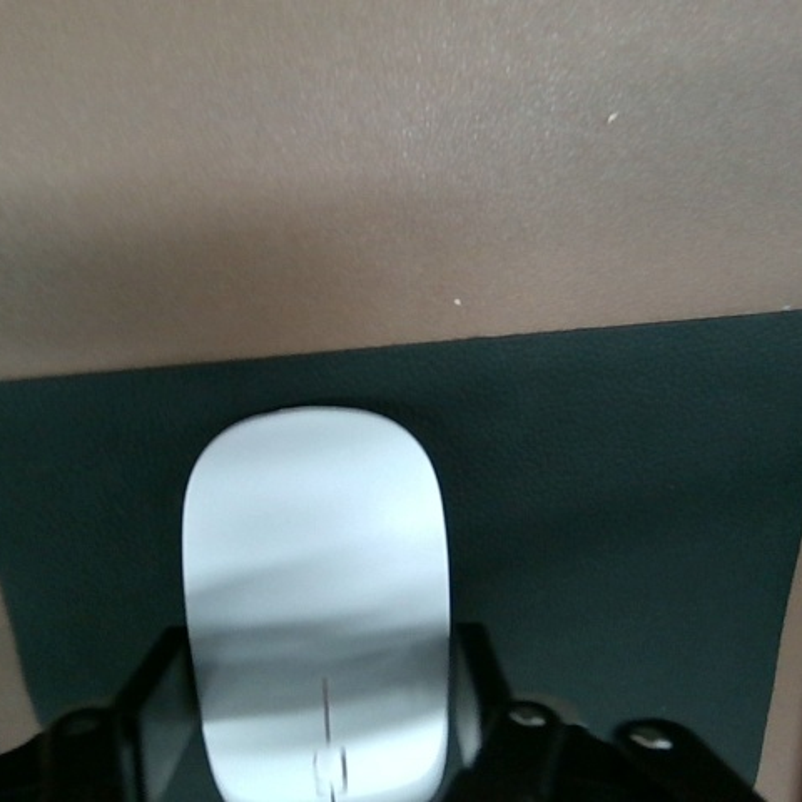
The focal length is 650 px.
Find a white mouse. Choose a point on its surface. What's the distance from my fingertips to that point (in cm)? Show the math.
Where the fingertips would meet: pixel (327, 653), depth ≈ 16.4 cm
White mouse: pixel (316, 543), depth ≈ 13.5 cm
Forward = object depth - fingertip depth = 13.5 - 16.4 = -2.9 cm
Right of the fingertips ≈ 0.0 cm
Down from the fingertips ≈ -3.4 cm
Distance = √(forward² + right² + down²) = √((-2.9)² + 0.0² + (-3.4)²) = 4.5 cm
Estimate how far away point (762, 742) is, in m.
0.202
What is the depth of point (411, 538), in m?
0.138
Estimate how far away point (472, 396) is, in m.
0.154
